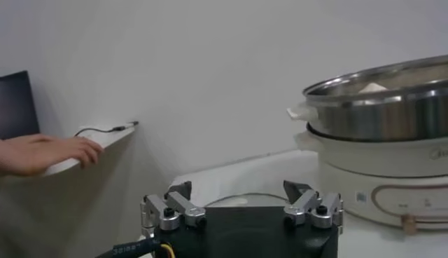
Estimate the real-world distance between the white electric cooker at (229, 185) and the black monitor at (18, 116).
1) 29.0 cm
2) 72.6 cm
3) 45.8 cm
2) 72.6 cm
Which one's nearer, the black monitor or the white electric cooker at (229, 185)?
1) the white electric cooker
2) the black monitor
1) the white electric cooker
